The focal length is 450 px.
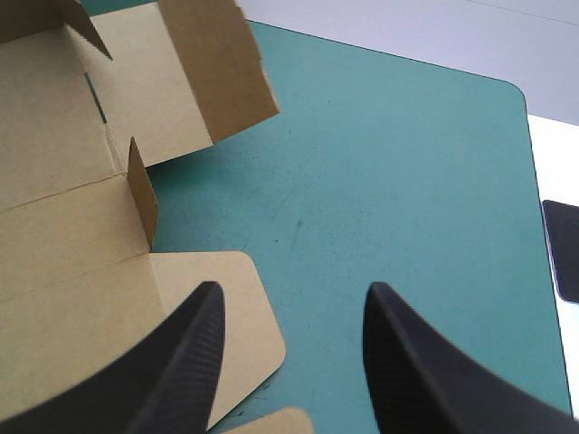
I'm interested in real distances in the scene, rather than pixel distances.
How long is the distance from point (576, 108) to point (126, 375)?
90.6 centimetres

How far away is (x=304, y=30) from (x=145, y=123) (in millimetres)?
390

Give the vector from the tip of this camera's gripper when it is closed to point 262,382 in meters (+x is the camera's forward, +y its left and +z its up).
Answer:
(0.311, 0.026, -0.147)

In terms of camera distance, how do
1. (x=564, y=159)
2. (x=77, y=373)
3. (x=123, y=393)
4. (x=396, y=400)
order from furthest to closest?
(x=564, y=159) > (x=77, y=373) > (x=396, y=400) > (x=123, y=393)

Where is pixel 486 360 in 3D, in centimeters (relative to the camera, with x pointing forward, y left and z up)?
(48.1, -21.1, -17.5)

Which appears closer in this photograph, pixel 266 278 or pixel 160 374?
pixel 160 374

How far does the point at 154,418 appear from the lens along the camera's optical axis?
0.065m

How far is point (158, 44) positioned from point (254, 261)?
0.263 metres

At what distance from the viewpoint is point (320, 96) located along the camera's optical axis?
0.665 meters

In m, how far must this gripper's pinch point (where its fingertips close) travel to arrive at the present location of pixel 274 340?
0.354

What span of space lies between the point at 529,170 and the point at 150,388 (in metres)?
0.685

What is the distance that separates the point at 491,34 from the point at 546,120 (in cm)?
20.1

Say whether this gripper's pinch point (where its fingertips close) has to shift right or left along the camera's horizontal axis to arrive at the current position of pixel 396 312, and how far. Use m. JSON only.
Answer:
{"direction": "right", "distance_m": 0.023}

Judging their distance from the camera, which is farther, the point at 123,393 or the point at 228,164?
the point at 228,164

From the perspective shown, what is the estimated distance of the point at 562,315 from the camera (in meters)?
0.537

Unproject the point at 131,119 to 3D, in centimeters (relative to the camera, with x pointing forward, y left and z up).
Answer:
(49.5, 17.3, 8.4)

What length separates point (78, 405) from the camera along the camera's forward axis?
0.067 m

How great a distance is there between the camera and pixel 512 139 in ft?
2.220

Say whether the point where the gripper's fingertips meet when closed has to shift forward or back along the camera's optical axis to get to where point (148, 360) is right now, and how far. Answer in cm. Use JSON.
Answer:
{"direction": "back", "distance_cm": 4.1}

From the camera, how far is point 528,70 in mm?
818

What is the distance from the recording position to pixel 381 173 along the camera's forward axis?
602mm

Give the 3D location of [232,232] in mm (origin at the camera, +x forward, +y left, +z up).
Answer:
(518, 66, -43)

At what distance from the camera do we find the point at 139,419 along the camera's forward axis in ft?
0.204

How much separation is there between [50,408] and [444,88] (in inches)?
29.19

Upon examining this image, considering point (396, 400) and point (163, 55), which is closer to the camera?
point (396, 400)

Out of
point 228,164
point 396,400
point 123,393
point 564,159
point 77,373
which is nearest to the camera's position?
point 123,393

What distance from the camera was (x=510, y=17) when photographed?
2.946 feet
